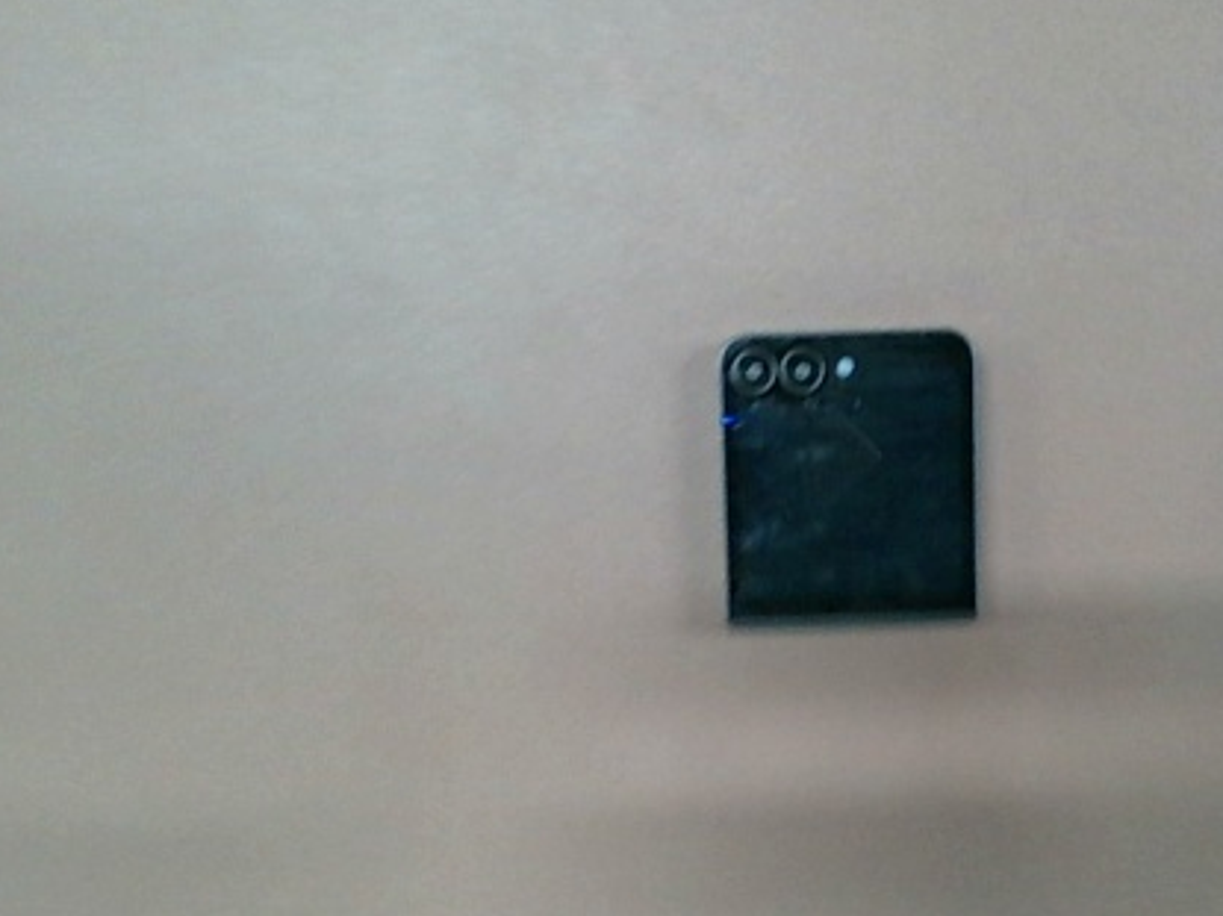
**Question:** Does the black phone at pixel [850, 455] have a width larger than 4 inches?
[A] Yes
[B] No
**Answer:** B

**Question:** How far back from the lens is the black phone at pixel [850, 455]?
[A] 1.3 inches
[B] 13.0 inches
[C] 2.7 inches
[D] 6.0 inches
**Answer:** B

